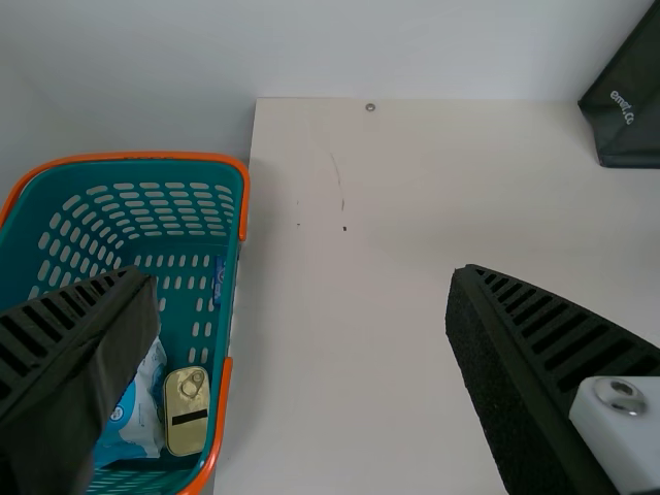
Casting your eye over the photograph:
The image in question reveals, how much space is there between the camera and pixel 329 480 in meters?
0.379

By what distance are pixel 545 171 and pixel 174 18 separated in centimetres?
52.0

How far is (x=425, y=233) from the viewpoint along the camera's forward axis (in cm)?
50.0

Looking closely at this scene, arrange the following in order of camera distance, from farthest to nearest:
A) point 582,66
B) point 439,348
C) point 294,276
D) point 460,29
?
point 582,66
point 460,29
point 294,276
point 439,348

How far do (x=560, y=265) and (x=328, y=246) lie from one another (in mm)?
281

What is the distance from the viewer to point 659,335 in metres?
0.445

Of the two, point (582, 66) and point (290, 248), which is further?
point (582, 66)

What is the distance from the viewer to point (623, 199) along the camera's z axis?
0.526 metres

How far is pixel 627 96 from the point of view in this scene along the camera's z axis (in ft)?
1.646

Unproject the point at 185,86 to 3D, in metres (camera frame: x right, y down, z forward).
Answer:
(-0.210, -0.225, 0.579)

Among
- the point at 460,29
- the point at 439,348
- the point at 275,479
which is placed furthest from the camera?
the point at 460,29

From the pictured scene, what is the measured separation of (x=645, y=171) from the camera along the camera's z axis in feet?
1.793

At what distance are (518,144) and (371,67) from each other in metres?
0.233

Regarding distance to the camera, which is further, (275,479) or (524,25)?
(524,25)

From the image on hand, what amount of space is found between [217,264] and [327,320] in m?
0.252

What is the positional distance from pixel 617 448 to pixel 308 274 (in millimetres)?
422

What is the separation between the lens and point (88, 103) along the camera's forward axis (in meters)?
0.606

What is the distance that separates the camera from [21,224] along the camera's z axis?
1.451 ft

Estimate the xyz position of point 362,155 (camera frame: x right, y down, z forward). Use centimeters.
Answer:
(4.5, -11.8, 55.4)

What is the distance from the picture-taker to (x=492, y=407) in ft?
0.281

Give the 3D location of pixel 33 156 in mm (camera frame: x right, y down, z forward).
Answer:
(-454, -130, 610)

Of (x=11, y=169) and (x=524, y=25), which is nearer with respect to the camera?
(x=524, y=25)

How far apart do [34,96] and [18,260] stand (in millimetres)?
294
